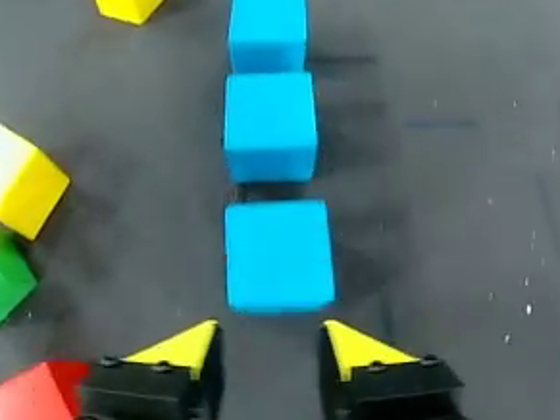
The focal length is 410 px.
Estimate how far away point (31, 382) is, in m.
0.094
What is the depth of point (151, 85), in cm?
17.3
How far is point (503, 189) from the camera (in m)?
0.153
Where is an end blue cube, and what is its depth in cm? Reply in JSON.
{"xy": [280, 257], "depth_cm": 11.4}
